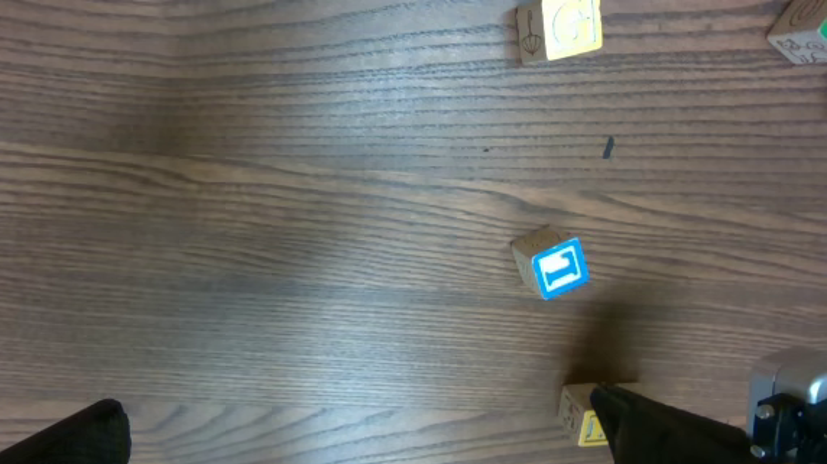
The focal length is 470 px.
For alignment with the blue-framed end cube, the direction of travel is right.
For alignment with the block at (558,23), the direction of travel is right.
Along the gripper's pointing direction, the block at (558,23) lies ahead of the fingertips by 19.0 cm.
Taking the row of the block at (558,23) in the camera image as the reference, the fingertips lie below it.
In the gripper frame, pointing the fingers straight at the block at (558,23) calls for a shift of 9.6 cm right and 7.6 cm up.
